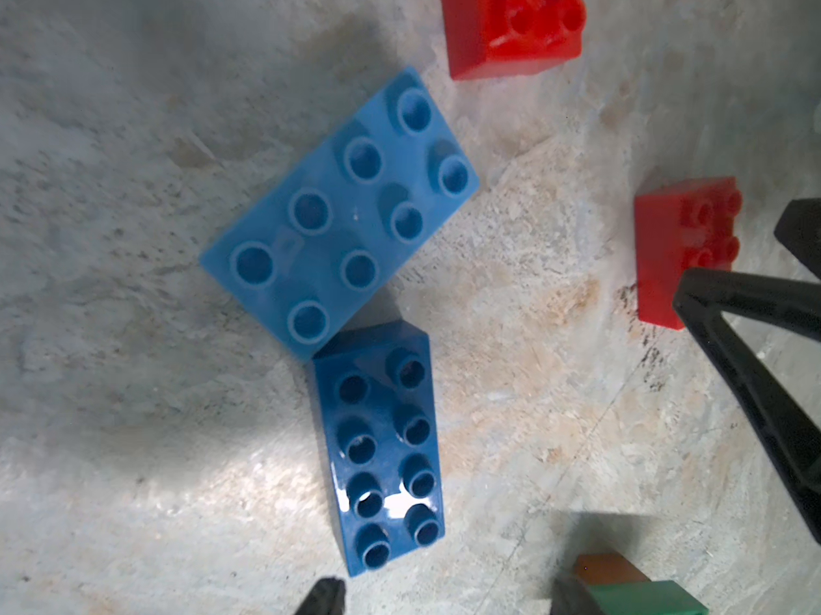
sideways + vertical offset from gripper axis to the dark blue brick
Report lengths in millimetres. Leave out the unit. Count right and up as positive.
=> -18, +10
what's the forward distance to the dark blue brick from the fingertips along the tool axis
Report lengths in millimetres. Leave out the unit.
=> 34
